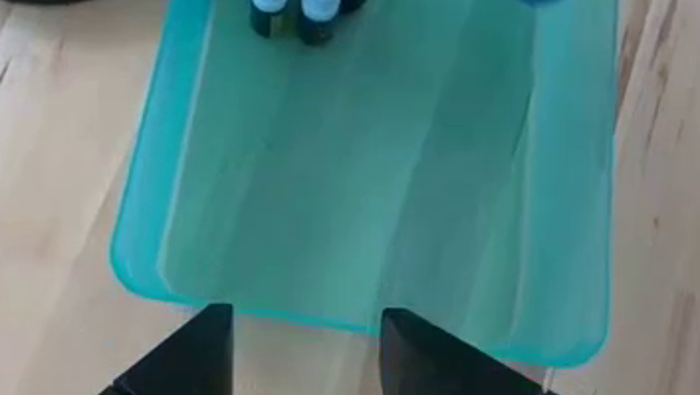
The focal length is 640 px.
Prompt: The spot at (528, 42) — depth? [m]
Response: I'd say 0.354 m.

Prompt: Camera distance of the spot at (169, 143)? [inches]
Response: Depth: 12.3 in.

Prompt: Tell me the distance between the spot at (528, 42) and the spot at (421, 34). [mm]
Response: Estimated: 56 mm.

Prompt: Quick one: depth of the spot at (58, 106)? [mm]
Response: It's 309 mm away.

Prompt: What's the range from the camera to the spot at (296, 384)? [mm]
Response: 288 mm, roughly.

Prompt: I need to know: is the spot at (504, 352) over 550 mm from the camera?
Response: no

